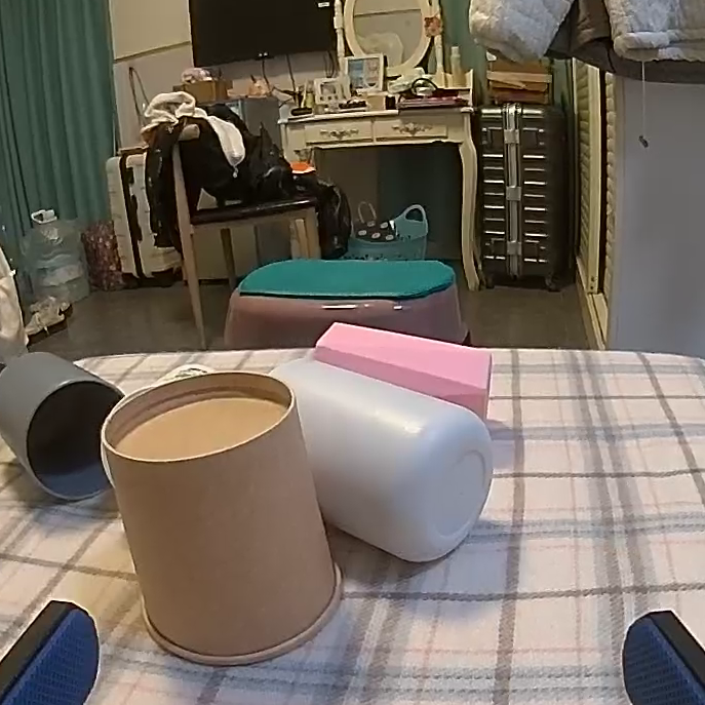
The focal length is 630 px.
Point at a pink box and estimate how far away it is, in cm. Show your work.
Position in the image: (440, 370)
Endpoints: (329, 329), (488, 386)
Span in pixels = sqrt((488 - 329)**2 + (386 - 329)**2) = 169 px
True span ~ 9.8 cm
Depth = focal length * true span / span in pixels = 630 * 9.8 / 169 = 36.5 cm
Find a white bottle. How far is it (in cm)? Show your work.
Position in the image: (400, 463)
Endpoints: (347, 532), (396, 386)
Span in pixels = sqrt((396 - 347)**2 + (532 - 386)**2) = 154 px
True span ~ 6.4 cm
Depth = focal length * true span / span in pixels = 630 * 6.4 / 154 = 26.2 cm
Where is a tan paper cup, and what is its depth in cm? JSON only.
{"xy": [206, 458], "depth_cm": 19.5}
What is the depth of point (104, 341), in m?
2.23
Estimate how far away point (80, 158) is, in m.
3.08
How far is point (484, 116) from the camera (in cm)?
208.5
